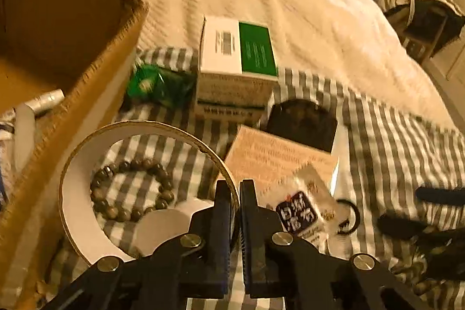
Operator: Would cropping away the left half of this picture keep the white tape roll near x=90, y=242 in view?
Robot: no
Operator: If someone denied that the green packet near x=152, y=83 is nearer the camera than the white tape roll, would they be right or wrong?
Robot: right
